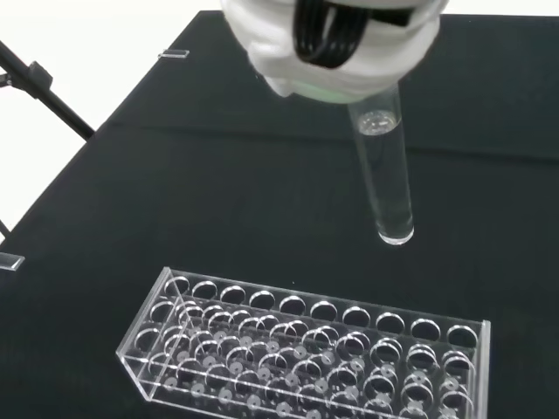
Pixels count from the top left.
The spot at pixel <215, 360> sits 447 mm from the camera.
The real-world distance between the spot at pixel <487, 253> and the spot at pixel <255, 265> is approximately 220 mm.
The camera depth at the spot at pixel <483, 402> is 371 mm.
